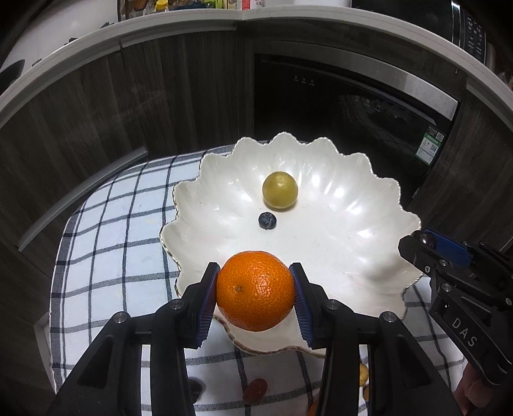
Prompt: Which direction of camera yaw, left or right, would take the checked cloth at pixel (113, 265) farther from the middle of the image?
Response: right

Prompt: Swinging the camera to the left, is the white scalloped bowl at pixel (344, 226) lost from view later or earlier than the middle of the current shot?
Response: earlier

